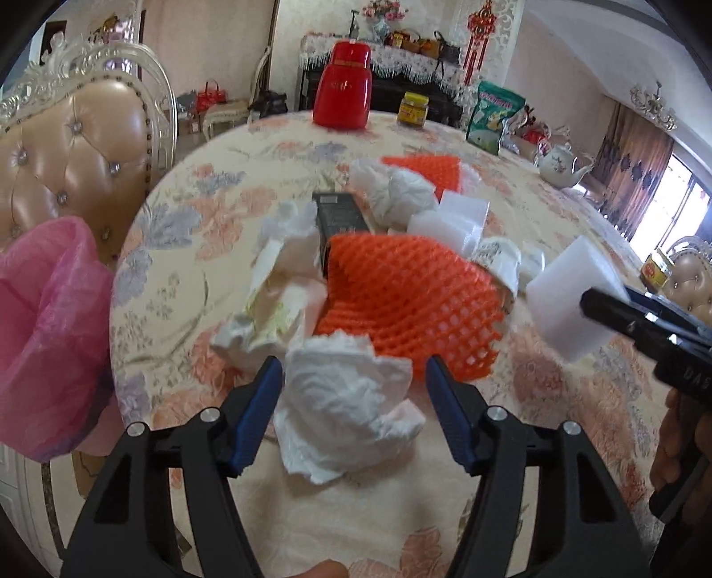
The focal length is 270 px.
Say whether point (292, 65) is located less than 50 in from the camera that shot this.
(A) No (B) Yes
A
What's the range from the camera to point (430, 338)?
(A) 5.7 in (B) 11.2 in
A
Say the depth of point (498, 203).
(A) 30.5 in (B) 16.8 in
B
